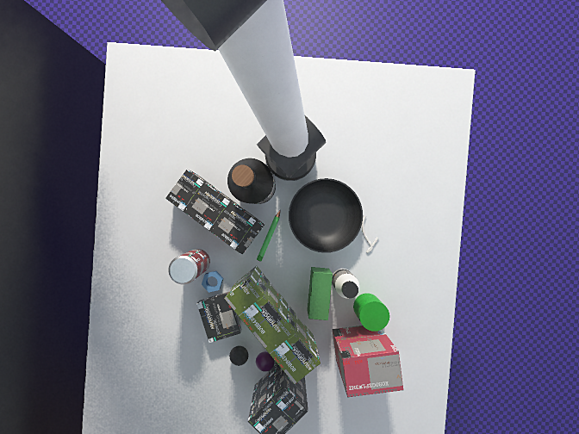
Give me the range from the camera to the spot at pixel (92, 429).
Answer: That's 90.6 cm.
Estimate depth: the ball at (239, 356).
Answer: It's about 86.4 cm away.
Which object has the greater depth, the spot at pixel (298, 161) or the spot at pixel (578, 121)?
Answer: The spot at pixel (578, 121), by depth.
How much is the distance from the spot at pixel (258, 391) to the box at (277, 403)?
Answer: Around 10.5 cm.
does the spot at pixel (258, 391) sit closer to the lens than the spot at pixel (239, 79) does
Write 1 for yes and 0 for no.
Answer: 0
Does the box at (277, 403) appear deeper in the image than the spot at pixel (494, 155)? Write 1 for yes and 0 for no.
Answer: 0
